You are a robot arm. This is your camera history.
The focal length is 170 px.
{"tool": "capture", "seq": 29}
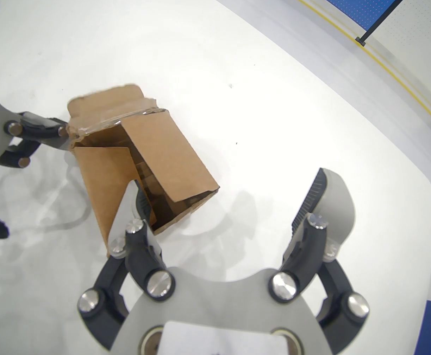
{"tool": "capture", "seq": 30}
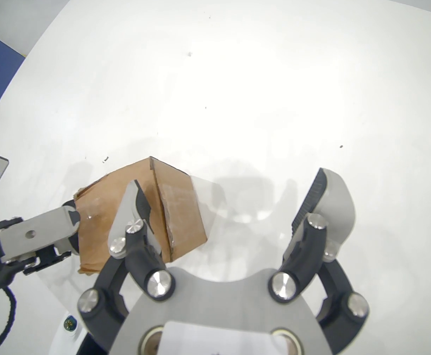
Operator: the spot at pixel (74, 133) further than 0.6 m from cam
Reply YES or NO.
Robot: NO
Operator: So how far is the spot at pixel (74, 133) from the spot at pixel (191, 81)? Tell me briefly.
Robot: Somewhere around 0.223 m.
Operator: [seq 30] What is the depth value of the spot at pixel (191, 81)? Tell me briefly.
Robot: Approximately 0.243 m.
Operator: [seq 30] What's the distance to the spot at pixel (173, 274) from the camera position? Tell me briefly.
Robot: Around 0.063 m.
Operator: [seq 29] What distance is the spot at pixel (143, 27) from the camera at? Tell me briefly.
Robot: 0.265 m.
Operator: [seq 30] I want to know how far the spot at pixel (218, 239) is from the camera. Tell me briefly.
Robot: 0.189 m, roughly.
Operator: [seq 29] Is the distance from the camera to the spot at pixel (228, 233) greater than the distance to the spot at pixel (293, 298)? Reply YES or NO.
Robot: YES
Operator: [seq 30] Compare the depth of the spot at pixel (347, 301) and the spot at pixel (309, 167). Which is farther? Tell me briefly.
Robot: The more distant is the spot at pixel (309, 167).
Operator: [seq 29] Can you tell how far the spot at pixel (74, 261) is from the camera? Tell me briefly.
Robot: That's 0.153 m.
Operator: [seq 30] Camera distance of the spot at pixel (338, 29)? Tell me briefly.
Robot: It's 0.203 m away.
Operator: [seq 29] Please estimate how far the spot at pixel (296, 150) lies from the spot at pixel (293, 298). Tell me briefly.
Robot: My estimate is 0.242 m.
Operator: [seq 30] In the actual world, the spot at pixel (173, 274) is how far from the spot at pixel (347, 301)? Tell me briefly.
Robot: That's roughly 0.069 m.
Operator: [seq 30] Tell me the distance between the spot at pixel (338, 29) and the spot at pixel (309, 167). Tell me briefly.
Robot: Around 0.200 m, point to point.
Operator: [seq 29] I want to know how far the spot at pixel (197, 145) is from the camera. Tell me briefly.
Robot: Its depth is about 0.221 m.
